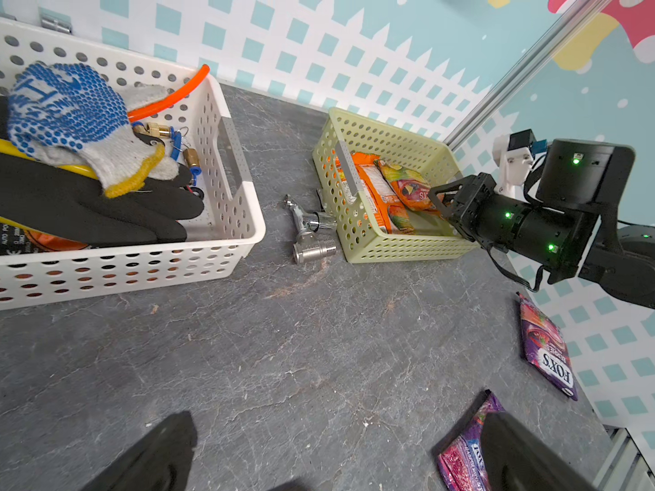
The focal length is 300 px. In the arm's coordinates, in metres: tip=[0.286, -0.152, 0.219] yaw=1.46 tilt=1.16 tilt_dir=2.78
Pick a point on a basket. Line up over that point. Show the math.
Basket: at (29, 284)
Spot straight below the gripper: (208, 470)
Error right in the image ~ -0.148 m
Error up in the image ~ 0.095 m
Image right, in the arm's axes = (cos(yaw), sin(yaw)) = (cos(1.46), sin(1.46)) = (0.111, 0.994)
Image up, in the arm's axes = (-sin(yaw), cos(yaw)) = (-0.994, 0.111)
Move = error right * image right + error up * image up = -0.148 * (0.111, 0.994) + 0.095 * (-0.994, 0.111) = (-0.111, -0.137) m
New position = tip + move = (0.286, -0.152) + (-0.111, -0.137) = (0.175, -0.289) m
Distance to move = sqrt((-0.111)**2 + (-0.137)**2) = 0.176 m
Lined up already (within 0.02 m)? 0.176 >= 0.02, so no
